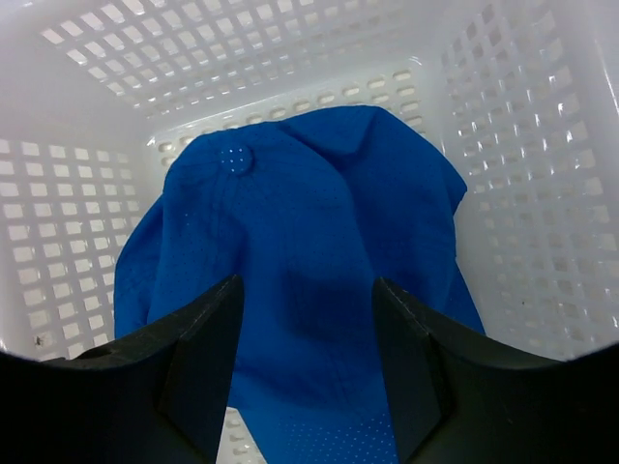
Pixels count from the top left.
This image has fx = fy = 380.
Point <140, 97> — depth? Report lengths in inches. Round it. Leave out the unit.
9
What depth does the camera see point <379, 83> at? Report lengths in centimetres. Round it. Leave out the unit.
23
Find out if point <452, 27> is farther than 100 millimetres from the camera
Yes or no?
Yes
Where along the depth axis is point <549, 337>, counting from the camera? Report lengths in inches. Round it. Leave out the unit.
7
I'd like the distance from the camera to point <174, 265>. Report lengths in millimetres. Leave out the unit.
176
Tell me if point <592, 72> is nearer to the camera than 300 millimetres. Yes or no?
Yes
